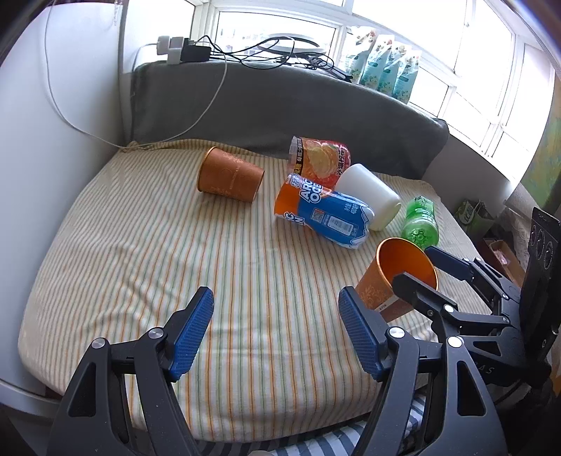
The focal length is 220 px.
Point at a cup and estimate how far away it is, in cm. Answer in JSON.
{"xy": [224, 174], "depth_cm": 27.9}
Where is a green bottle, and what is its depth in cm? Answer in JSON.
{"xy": [419, 230], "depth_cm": 26.8}
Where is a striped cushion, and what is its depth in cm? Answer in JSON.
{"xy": [275, 369], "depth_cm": 16.5}
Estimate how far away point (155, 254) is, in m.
0.224
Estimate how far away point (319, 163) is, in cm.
33.2
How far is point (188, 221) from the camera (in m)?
0.275
